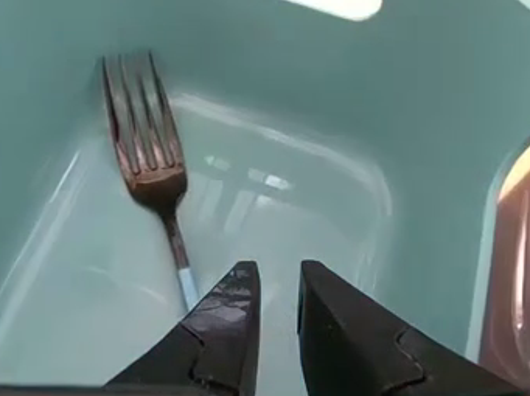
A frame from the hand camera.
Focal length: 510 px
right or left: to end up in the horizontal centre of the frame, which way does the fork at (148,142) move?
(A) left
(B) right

B

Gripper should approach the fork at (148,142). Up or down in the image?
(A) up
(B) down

A

